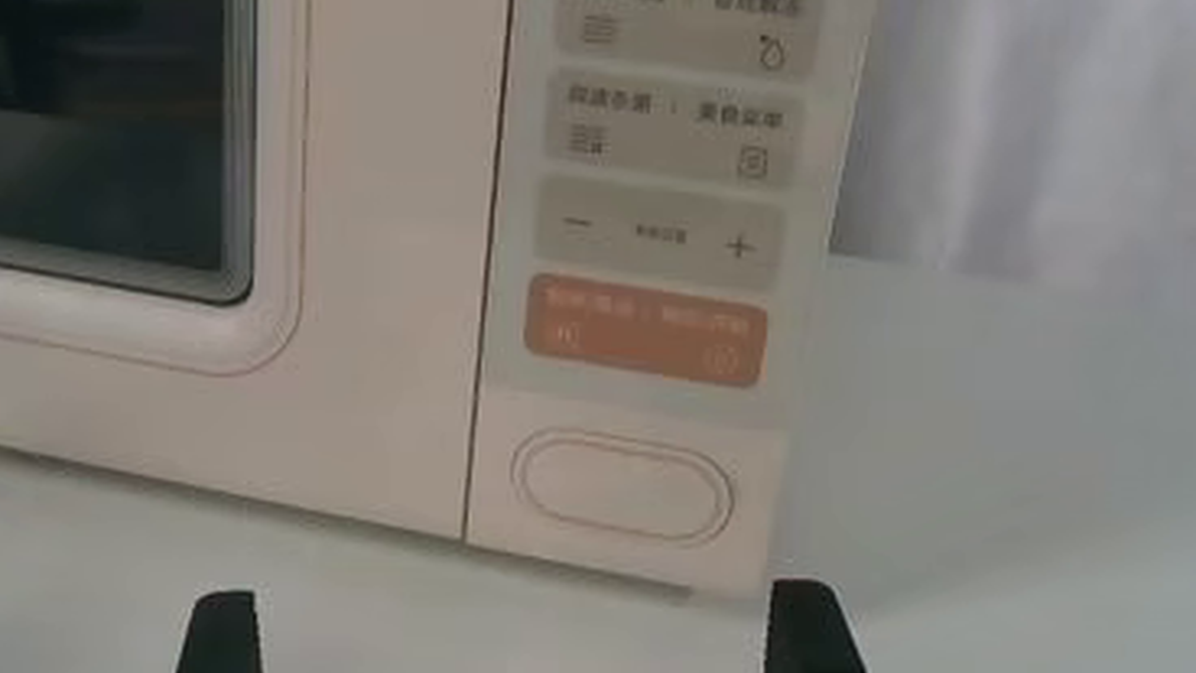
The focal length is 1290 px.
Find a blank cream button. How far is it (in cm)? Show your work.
Location: (625, 489)
Opposite edges: (511, 466), (732, 505)
Size in the image = √((732 − 511)² + (505 − 466)²) = 224 px
True size ≈ 5.9 cm
Depth = focal length × true size ÷ size in the image = 1290 × 5.9 ÷ 224 = 34.0 cm
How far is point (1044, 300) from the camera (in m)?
0.563
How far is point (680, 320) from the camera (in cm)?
31.8
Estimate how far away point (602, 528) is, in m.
0.345
